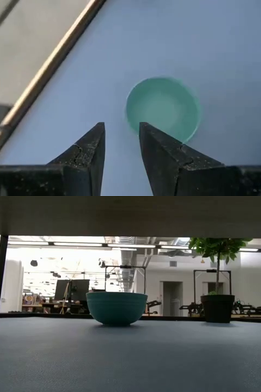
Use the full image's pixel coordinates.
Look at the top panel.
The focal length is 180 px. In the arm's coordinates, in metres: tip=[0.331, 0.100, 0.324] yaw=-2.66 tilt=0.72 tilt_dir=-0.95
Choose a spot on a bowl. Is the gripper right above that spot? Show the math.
Bowl: at (163, 109)
Spot straight below the gripper: (127, 157)
Error right in the picture ≈ 0.092 m
Error up in the picture ≈ 0.109 m
Picture right, in the arm's axes = (cos(yaw), sin(yaw)) = (cos(-2.66), sin(-2.66)) = (-0.886, -0.463)
Picture up, in the arm's axes = (-sin(yaw), cos(yaw)) = (0.463, -0.886)
Move = error right × picture right + error up × picture up = 0.092 × (-0.886, -0.463) + 0.109 × (0.463, -0.886) = (-0.031, -0.139) m
Goal = tip + move = (0.331, 0.100) + (-0.031, -0.139) = (0.300, -0.039) m
Distance to move = √((-0.031)² + (-0.139)²) = 0.142 m
Lined up (within 0.02 m)? 0.142 ≥ 0.02, so no
